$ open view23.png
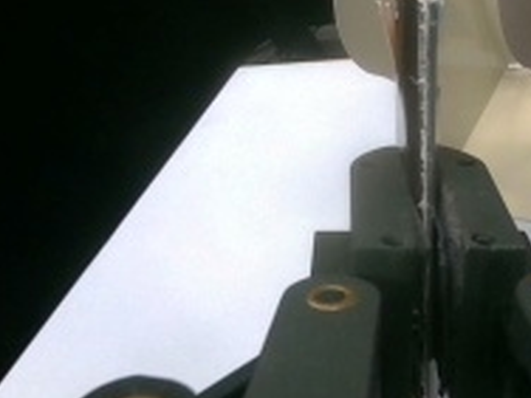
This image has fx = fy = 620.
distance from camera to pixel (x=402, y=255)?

Close to 77 millimeters.

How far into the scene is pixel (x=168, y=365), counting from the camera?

It's 438 millimeters away.

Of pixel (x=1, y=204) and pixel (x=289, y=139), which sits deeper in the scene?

Pixel (x=1, y=204) is the farther one.

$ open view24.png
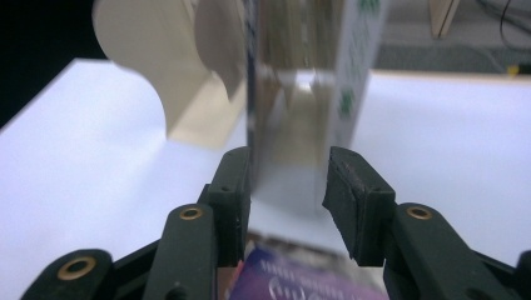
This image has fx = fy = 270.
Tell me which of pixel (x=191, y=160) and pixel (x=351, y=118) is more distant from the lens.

Pixel (x=191, y=160) sits farther back.

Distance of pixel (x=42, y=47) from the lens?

Its depth is about 1218 millimeters.

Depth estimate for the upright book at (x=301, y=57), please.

354 millimeters.

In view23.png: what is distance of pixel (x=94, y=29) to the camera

About 1451 millimeters from the camera.

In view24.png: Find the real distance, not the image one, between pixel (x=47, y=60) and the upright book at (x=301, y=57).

About 1409 millimeters apart.

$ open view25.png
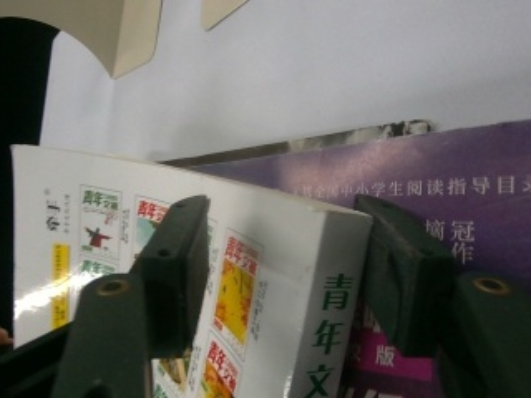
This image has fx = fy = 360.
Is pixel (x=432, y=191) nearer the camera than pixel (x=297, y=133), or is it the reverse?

Should be pixel (x=432, y=191).

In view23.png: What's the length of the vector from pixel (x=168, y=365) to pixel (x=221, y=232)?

About 111 millimeters, straight-line.

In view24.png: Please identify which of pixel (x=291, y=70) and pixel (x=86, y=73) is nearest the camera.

Closer: pixel (x=291, y=70)

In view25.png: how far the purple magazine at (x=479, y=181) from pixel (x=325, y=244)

~42 millimeters

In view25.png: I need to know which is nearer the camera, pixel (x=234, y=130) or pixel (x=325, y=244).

Should be pixel (x=325, y=244).

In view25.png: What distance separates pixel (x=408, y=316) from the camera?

Close to 72 millimeters.

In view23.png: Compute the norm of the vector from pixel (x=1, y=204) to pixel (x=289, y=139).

Estimated: 972 millimeters.

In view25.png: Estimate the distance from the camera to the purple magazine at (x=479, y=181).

I'd estimate 90 millimeters.

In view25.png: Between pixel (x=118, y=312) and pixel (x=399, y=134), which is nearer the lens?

Going with pixel (x=118, y=312).

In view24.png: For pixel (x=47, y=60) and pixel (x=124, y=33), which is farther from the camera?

pixel (x=47, y=60)

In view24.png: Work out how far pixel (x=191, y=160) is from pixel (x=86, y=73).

331 millimeters

